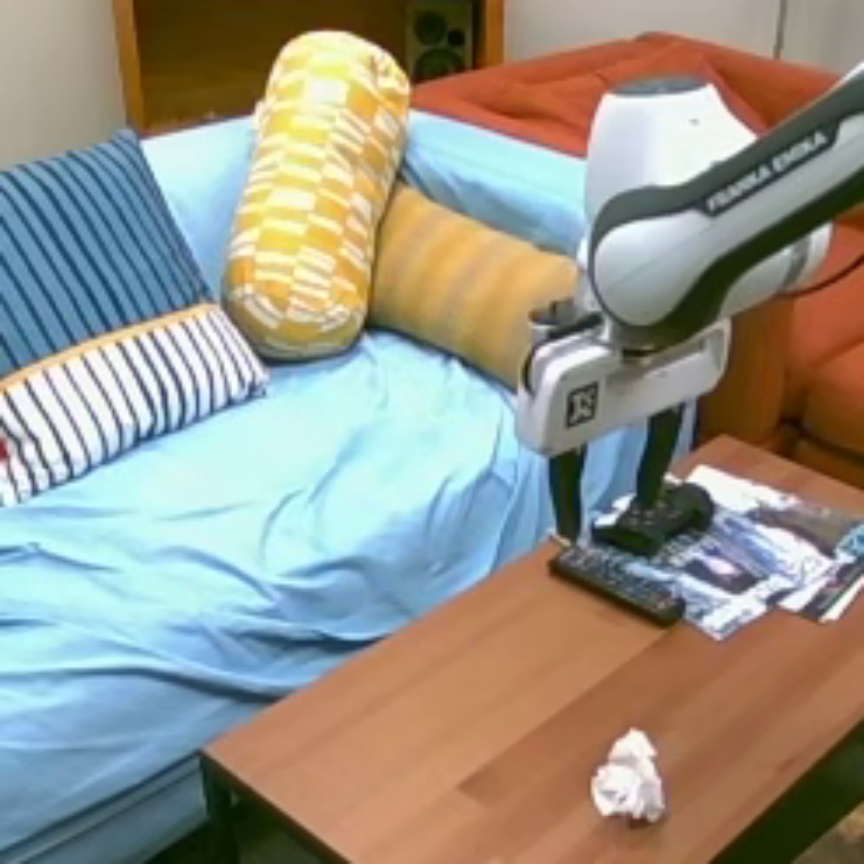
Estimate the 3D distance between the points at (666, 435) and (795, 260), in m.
0.239
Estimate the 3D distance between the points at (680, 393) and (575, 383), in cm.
12.6
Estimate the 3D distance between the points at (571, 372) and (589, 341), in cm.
3.5
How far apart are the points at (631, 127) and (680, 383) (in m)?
0.227
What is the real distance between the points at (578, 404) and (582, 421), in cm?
1.7
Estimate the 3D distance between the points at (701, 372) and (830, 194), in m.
0.334
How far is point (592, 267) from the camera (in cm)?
87.1
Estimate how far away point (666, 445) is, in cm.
112.2
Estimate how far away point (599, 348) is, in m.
1.005
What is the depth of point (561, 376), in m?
0.986
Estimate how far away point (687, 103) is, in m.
0.909
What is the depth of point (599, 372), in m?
1.012
